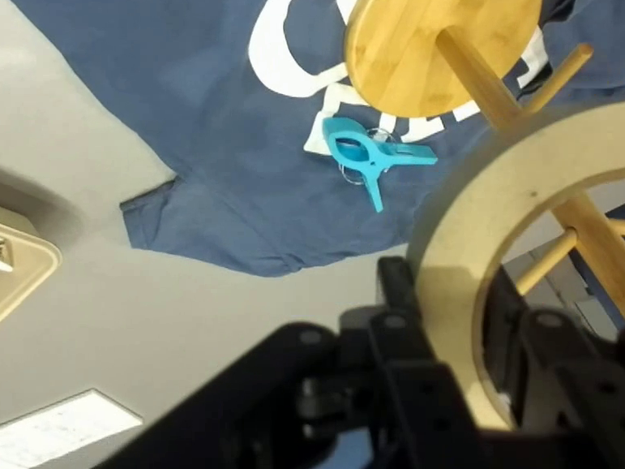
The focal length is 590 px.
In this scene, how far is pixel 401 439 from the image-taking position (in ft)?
0.287

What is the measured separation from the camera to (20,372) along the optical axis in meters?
0.705

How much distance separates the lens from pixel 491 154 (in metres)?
0.148

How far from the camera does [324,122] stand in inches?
20.27

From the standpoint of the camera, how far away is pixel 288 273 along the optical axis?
677 millimetres

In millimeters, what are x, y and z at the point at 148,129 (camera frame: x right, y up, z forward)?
(-132, 85, 479)

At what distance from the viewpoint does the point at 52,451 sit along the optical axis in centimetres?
87.9

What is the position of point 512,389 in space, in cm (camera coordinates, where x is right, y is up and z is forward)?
(4.5, -3.5, 13.4)

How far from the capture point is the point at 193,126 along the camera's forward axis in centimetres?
48.7

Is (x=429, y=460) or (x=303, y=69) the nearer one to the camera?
(x=429, y=460)

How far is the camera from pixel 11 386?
0.725m

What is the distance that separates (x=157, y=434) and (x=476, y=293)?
8.6 centimetres

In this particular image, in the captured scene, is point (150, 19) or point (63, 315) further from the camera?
point (63, 315)

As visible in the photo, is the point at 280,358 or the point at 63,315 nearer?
the point at 280,358

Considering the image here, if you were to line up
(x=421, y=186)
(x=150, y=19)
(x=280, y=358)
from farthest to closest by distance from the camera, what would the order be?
(x=421, y=186) → (x=150, y=19) → (x=280, y=358)

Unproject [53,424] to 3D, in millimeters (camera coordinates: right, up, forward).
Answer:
(-349, -256, 815)

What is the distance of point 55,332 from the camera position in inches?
26.14

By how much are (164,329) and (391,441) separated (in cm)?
65.0

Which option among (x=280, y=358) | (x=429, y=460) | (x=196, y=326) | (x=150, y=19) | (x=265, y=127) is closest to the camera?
(x=429, y=460)

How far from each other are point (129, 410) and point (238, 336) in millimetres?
217

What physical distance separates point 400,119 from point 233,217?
186 mm

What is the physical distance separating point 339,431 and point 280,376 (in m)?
0.024

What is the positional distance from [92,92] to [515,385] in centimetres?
39.4
